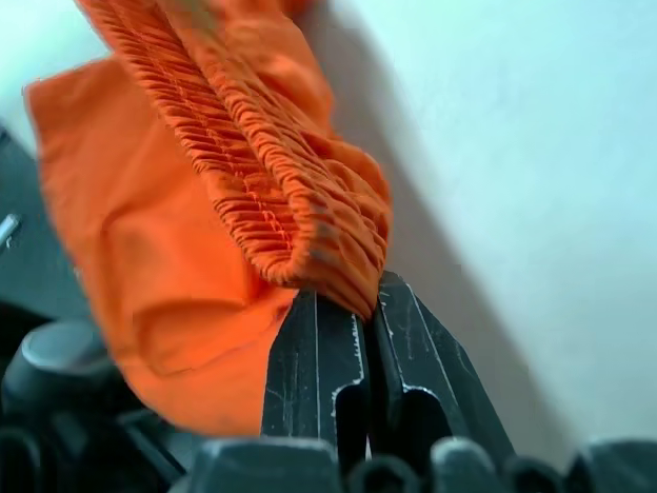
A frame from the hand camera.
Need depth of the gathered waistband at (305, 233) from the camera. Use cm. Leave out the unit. 6.7
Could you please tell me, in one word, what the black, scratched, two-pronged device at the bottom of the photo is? Gripper
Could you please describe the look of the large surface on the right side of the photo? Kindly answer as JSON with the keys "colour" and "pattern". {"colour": "whitish", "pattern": "plain"}
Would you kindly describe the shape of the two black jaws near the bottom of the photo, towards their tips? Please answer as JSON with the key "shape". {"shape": "tapered"}
